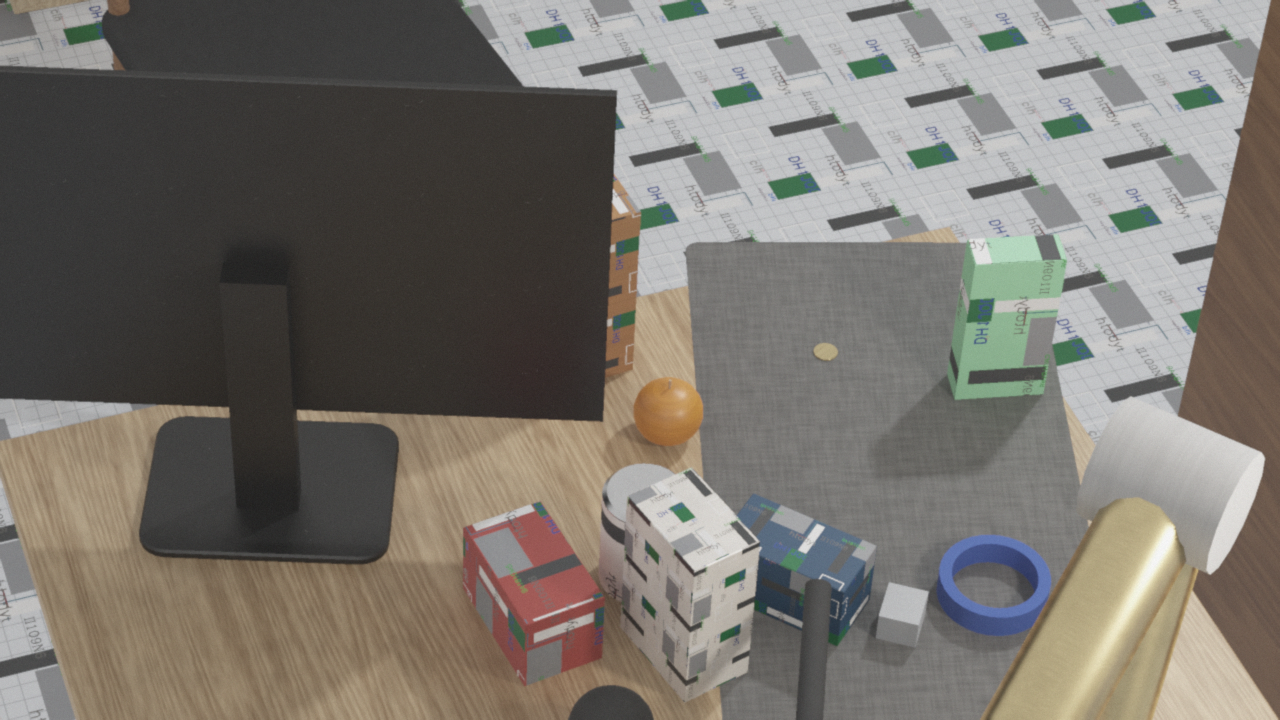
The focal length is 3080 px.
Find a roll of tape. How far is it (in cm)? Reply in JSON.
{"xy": [994, 554], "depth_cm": 272.1}
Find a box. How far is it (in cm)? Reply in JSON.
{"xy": [805, 559], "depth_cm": 262.7}
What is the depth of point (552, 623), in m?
2.566
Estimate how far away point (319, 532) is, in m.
2.710
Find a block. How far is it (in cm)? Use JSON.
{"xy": [902, 614], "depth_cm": 264.1}
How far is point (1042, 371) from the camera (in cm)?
286.5
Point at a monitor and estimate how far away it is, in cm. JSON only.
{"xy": [299, 279], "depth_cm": 257.3}
